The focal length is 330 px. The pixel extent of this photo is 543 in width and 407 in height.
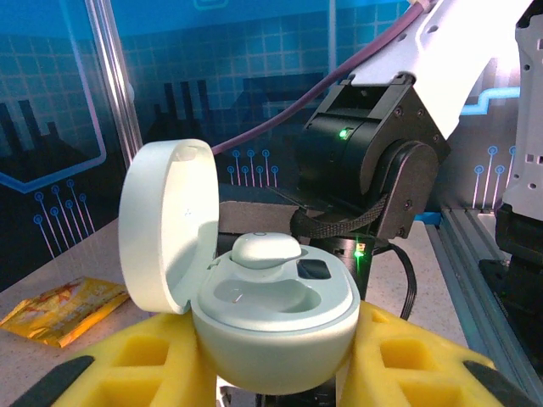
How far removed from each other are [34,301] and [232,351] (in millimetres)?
547

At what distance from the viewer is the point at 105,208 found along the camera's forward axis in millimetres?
776

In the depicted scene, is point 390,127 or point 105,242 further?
point 105,242

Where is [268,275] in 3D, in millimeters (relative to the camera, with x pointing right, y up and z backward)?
(-1, -17, -76)

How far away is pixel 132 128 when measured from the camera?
0.812 meters

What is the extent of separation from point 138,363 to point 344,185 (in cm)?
14.5

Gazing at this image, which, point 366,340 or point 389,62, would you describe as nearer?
point 366,340

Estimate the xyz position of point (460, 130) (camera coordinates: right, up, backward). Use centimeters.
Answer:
(36.8, 14.2, -63.8)

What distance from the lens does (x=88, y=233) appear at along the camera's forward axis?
731 mm

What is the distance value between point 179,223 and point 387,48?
0.603ft

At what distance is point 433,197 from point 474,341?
0.379m

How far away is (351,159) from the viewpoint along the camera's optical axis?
0.591 feet

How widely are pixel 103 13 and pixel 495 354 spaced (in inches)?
36.17

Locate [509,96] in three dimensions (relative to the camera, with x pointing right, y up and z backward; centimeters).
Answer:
(43.5, 19.5, -59.7)

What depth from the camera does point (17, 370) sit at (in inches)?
15.39

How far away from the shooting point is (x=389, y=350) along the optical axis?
0.067 m

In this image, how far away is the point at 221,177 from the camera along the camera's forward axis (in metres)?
0.818

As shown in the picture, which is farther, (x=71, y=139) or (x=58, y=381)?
(x=71, y=139)

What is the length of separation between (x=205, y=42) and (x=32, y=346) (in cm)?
62.3

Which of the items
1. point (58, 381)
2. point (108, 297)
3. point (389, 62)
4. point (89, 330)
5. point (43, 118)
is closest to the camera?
point (58, 381)

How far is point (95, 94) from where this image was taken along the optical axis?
73.7 centimetres

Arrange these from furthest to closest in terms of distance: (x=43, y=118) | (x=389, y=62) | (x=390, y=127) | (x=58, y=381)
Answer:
(x=43, y=118)
(x=389, y=62)
(x=390, y=127)
(x=58, y=381)

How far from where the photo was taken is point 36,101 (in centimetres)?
60.9
